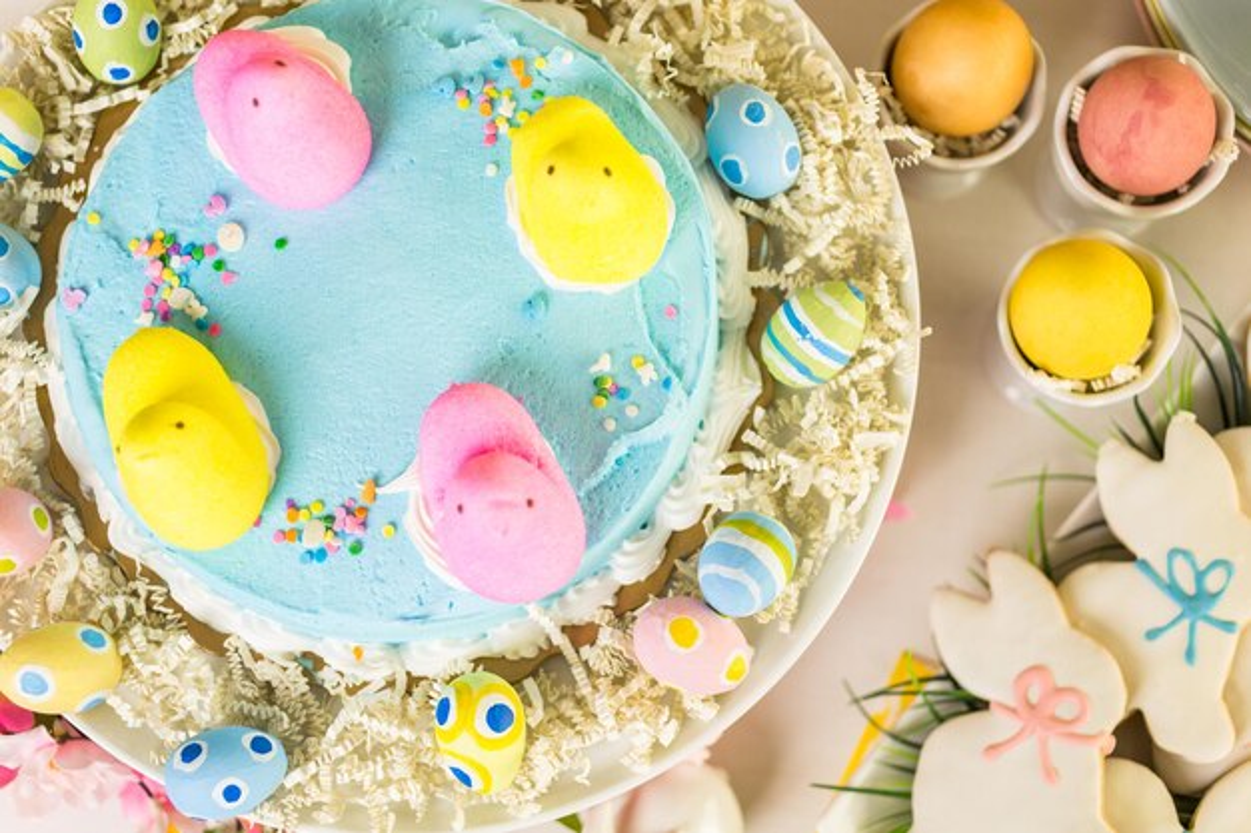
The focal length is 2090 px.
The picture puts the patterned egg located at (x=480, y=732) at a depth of 57.9 centimetres.
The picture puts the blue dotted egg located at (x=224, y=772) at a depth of 58.7 centimetres.
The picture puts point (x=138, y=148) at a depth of 58.4 centimetres.
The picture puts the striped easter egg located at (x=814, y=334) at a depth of 58.4 centimetres.
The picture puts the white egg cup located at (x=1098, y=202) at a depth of 65.3 centimetres.
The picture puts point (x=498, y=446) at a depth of 53.0 centimetres.
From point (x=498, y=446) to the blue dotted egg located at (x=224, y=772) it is 13.6 centimetres.
